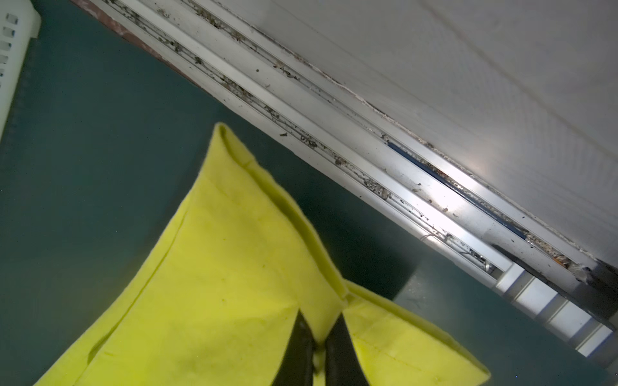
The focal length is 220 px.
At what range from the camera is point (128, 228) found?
0.200 meters

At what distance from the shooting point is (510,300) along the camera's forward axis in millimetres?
161

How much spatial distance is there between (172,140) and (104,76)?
3.19 inches

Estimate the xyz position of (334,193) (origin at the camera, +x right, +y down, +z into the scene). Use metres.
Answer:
(0.019, 0.002, 0.175)

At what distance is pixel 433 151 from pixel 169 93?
21.7 cm

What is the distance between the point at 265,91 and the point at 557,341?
0.282 meters

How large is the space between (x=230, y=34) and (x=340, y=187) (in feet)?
0.479

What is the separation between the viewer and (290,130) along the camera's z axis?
17.5 centimetres

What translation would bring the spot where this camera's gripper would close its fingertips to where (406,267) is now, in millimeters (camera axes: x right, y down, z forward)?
(70, 5, 76)

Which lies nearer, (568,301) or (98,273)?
(568,301)

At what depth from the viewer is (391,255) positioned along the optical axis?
172mm

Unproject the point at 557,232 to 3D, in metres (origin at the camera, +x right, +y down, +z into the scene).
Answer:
(0.178, 0.028, 0.156)

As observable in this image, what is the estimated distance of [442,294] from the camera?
0.550ft

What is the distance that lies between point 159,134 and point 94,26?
0.335ft

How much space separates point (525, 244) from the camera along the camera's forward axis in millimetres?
160

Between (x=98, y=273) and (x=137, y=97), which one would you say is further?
(x=98, y=273)

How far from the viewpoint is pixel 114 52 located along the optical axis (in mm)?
184

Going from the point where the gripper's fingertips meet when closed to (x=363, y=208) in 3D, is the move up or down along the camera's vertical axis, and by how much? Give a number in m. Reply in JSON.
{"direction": "up", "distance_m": 0.038}

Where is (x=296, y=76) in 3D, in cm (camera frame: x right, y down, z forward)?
(-1.2, -8.5, 17.1)

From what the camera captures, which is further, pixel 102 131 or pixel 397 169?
pixel 102 131

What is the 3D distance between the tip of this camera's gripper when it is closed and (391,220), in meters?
0.100

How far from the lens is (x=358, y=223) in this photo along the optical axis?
0.569 feet

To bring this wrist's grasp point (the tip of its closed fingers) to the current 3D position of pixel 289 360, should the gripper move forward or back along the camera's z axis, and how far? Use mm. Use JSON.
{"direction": "back", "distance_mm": 31}

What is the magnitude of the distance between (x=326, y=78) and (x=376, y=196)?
0.094 metres

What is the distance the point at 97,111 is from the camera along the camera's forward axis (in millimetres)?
192
